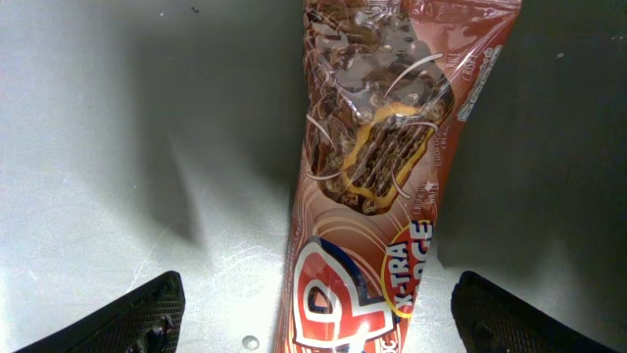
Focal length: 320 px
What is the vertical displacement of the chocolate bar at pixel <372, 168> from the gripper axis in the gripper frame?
up by 4.0 centimetres

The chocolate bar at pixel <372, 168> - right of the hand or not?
yep

